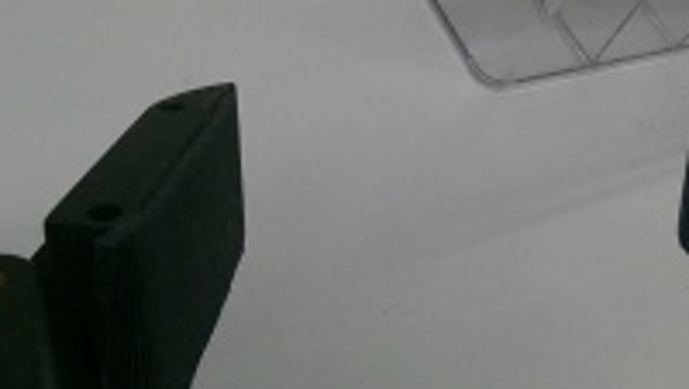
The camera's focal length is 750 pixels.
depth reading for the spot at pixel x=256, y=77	207 mm
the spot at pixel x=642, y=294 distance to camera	198 mm
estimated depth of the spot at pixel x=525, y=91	228 mm
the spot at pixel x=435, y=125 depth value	212 mm
